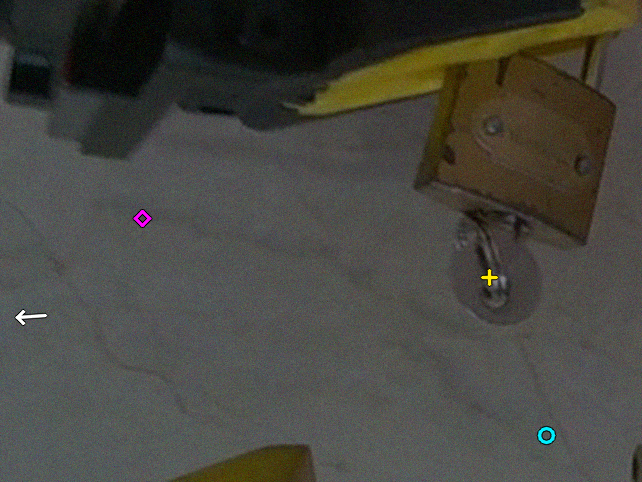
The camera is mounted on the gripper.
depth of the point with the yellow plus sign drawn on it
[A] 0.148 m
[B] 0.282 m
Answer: A
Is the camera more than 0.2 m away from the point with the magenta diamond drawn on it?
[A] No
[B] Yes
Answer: B
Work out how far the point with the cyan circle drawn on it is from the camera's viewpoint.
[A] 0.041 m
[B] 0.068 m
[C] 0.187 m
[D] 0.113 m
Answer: C
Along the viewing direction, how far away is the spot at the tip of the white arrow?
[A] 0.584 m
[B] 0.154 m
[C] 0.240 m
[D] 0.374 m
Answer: C
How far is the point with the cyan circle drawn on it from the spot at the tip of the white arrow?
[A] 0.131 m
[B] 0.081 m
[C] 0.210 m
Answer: A
